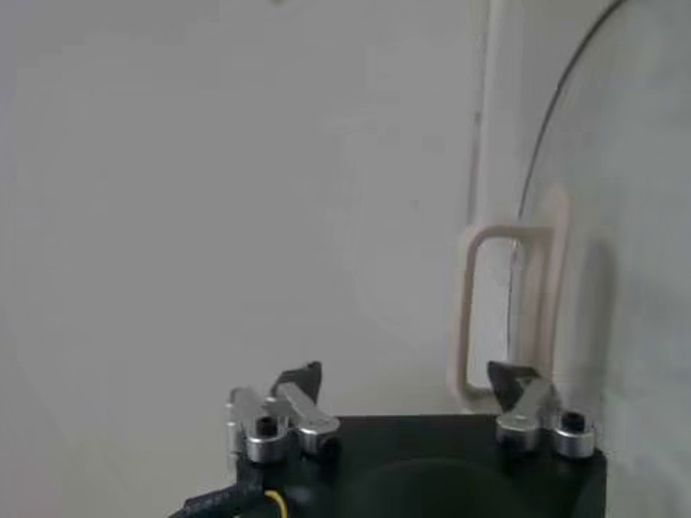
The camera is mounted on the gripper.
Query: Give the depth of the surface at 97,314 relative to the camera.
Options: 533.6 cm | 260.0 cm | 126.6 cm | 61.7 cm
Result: 61.7 cm
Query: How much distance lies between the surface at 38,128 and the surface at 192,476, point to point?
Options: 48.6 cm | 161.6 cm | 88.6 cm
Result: 48.6 cm
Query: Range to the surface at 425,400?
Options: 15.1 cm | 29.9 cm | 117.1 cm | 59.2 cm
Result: 59.2 cm
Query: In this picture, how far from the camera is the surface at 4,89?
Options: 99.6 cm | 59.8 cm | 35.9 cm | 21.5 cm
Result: 59.8 cm
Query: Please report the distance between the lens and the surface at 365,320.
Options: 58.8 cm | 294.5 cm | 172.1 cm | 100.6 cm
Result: 58.8 cm
